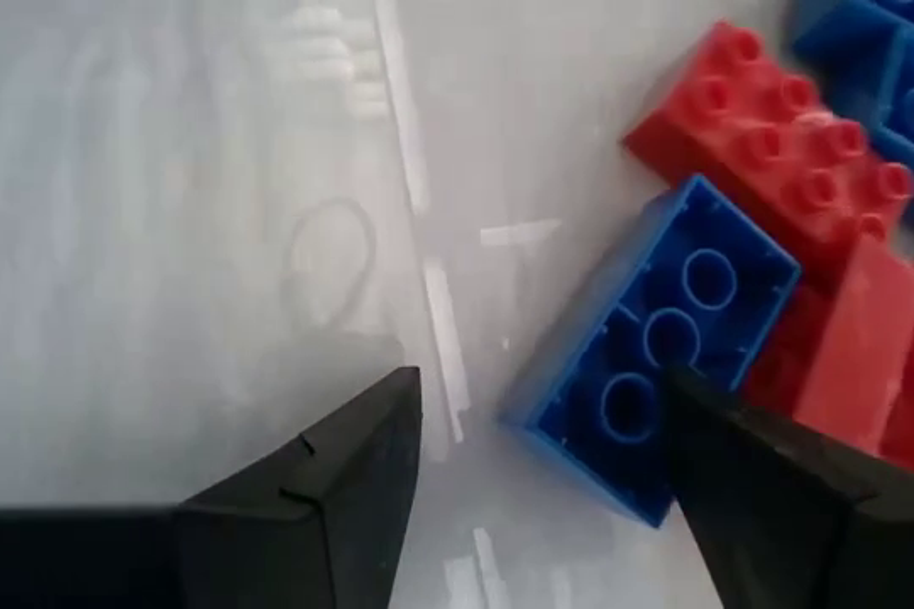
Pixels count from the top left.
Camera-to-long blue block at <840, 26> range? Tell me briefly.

0.148 m, roughly.

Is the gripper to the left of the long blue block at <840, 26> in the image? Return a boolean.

true

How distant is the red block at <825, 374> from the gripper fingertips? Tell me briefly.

Roughly 0.056 m.

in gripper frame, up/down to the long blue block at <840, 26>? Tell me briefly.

Target offset 0.074 m up.

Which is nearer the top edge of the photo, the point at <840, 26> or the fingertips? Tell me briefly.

The point at <840, 26> is nearer the top of the photo than the fingertips.

